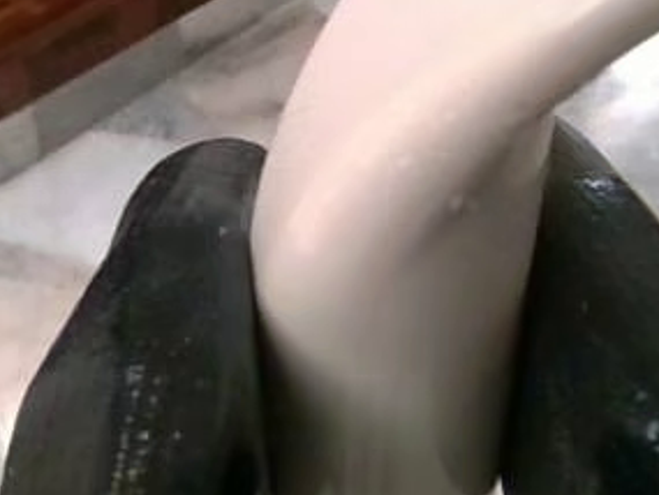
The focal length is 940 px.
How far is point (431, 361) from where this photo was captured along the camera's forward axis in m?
0.065

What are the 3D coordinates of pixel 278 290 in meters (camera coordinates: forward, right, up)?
(0.064, -0.004, -0.003)

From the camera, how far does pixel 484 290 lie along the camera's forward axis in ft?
0.206

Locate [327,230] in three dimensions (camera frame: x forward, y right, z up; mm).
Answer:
(60, 0, 1)

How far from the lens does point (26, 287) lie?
107.1 centimetres

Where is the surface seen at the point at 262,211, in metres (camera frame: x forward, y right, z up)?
(0.066, -0.005, 0.003)

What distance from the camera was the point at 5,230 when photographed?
1.143m

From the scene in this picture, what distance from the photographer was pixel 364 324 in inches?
2.47

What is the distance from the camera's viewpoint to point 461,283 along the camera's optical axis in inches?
2.42

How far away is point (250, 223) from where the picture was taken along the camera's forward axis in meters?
0.069

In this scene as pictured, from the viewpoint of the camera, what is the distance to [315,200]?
0.197 feet

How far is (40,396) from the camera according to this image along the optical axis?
2.42 inches
